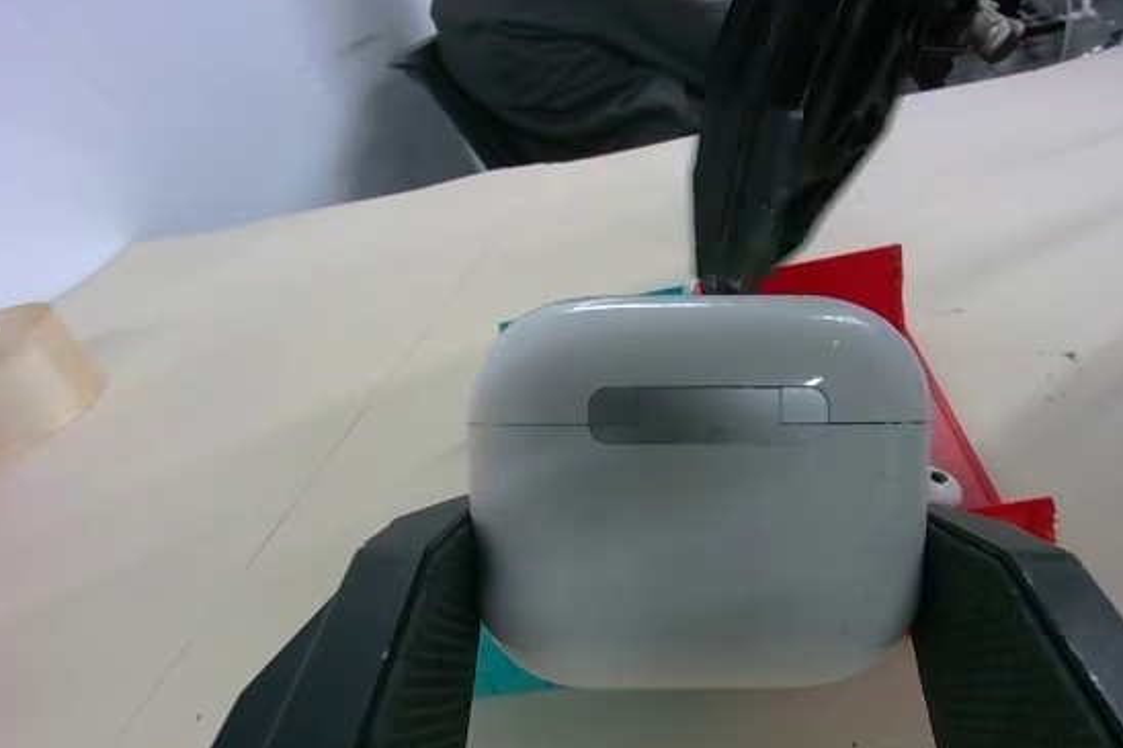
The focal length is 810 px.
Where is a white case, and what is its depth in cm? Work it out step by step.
Pixel: (701, 466)
Edges: (470, 492), (927, 492)
Size in the image = 927 - 470 = 457 px
True size ≈ 5.1 cm
Distance = focal length · true size / size in the image = 810 · 5.1 / 457 = 9.0 cm
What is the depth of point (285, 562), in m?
0.288
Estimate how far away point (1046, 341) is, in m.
0.287
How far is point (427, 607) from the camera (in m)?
0.077
